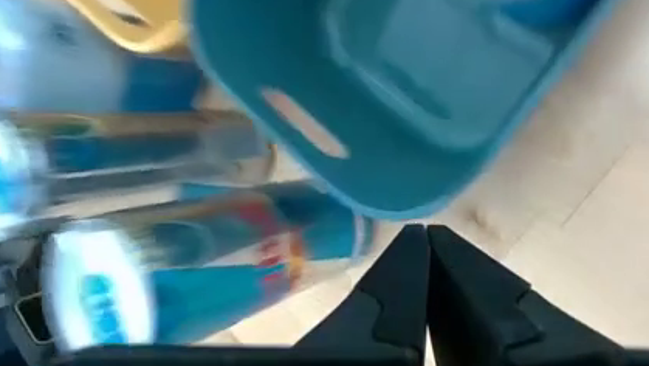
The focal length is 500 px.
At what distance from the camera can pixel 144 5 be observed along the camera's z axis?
262 millimetres

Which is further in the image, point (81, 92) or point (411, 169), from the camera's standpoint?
point (81, 92)

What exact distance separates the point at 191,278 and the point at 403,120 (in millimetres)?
119

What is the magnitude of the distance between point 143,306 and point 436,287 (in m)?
0.104

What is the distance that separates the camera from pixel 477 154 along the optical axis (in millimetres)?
217

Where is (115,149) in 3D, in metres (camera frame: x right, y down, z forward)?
(-0.089, -0.015, 0.225)

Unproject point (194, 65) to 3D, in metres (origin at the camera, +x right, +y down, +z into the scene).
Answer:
(-0.077, -0.070, 0.306)

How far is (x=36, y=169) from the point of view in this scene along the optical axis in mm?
198

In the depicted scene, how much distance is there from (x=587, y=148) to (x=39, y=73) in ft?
0.796

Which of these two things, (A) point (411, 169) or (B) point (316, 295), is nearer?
(A) point (411, 169)

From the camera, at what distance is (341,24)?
0.250 m

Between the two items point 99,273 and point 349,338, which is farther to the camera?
point 99,273

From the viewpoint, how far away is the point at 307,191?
22.9 cm

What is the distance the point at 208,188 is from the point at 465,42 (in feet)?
0.490

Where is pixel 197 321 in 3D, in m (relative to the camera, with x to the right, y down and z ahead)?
(-0.040, 0.045, 0.170)

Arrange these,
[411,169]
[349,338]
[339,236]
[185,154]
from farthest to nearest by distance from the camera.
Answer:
1. [185,154]
2. [339,236]
3. [411,169]
4. [349,338]

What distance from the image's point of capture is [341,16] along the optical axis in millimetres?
249

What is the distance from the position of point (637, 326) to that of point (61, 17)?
0.291 m

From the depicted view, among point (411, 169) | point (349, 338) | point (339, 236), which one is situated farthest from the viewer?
point (339, 236)

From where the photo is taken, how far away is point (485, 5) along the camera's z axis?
20.7 centimetres

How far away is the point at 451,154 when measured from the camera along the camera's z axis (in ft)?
0.727

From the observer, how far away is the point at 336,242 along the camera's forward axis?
230 millimetres
